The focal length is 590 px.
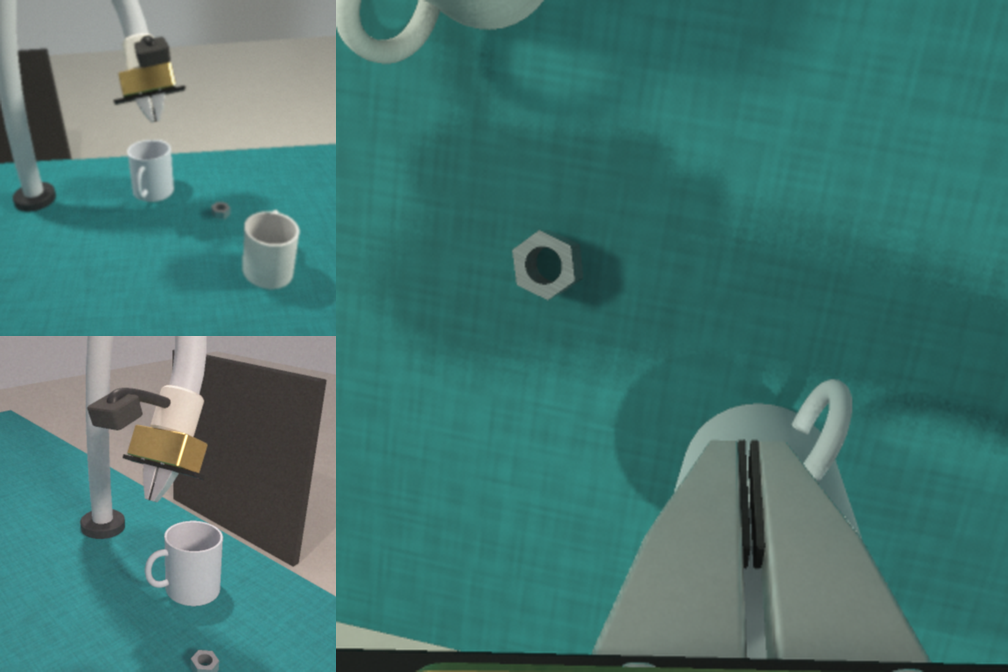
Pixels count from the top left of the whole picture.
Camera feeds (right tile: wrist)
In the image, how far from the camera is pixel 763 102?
0.30m

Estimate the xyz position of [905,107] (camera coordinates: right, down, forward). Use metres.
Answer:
(0.119, -0.116, 0.294)

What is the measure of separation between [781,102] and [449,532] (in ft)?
1.06

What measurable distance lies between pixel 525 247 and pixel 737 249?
0.373ft

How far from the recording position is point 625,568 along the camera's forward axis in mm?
365

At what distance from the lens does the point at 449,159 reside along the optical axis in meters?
0.33

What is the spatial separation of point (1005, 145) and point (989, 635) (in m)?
0.28

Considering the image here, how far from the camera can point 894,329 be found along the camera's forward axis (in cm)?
31.5

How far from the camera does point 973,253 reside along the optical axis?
0.991 feet

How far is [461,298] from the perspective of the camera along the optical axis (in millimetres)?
346

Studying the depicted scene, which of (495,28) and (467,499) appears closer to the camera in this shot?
(495,28)

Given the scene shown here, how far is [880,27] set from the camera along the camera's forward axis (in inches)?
11.35

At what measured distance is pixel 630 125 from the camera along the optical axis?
1.031 ft

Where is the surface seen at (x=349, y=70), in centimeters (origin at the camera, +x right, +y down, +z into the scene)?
(-17.5, -14.5, 33.0)

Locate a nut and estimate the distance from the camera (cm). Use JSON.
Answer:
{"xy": [530, 266], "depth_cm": 32.6}

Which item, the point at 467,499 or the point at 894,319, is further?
the point at 467,499

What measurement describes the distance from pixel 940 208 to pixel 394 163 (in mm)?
298
